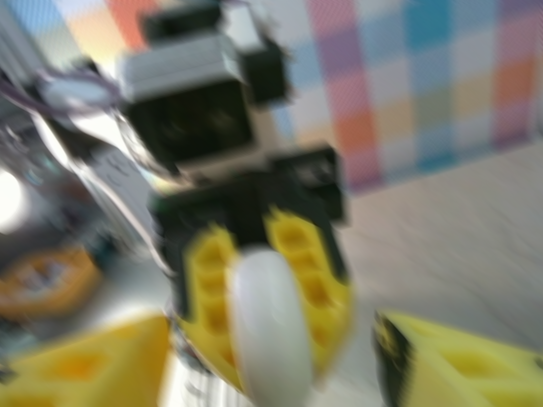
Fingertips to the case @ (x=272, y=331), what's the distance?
roughly 1.1 cm
